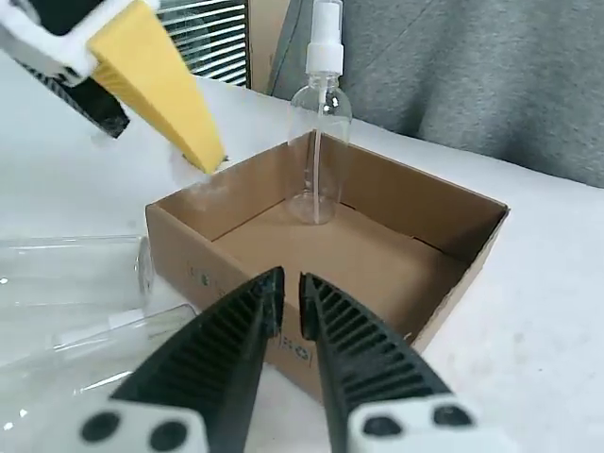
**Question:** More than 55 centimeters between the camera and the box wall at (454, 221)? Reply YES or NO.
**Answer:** NO.

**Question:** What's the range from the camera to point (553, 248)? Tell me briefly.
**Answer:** 32.5 centimeters, roughly.

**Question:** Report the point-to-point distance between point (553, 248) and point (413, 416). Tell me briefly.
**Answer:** About 30.0 centimeters apart.

